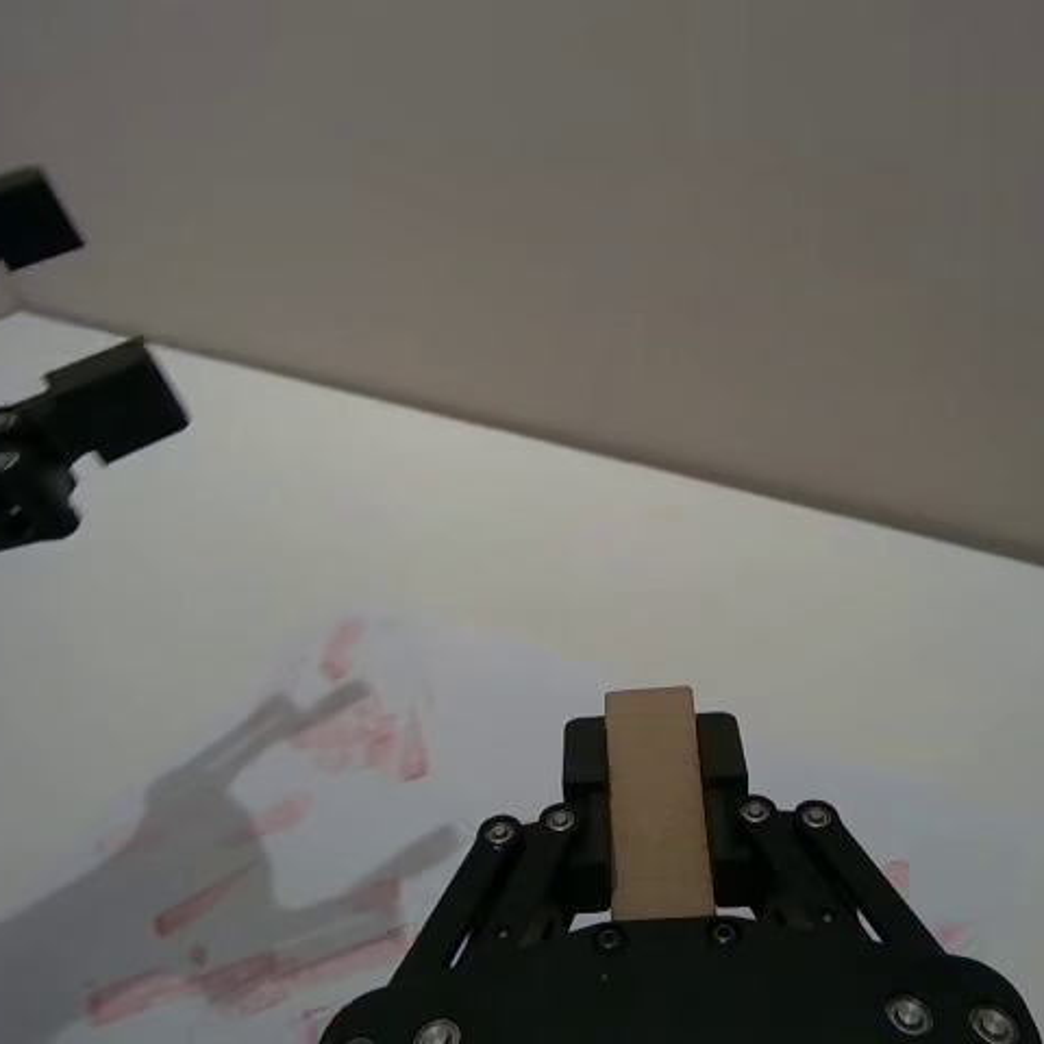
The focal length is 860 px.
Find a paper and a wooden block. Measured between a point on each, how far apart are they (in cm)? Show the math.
Paper: at (262, 886), depth ≈ 28.9 cm
Wooden block: at (662, 864), depth ≈ 14.0 cm
Offset in the image plane ≈ 14.7 cm
Depth offset = 28.9 - 14.0 = 14.9 cm
Straight-line distance = √(offset in the image plane² + depth offset²) = √(14.7² + 14.9²) = 20.9 cm
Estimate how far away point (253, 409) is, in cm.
52.8
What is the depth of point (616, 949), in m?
0.11
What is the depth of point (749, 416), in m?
0.41
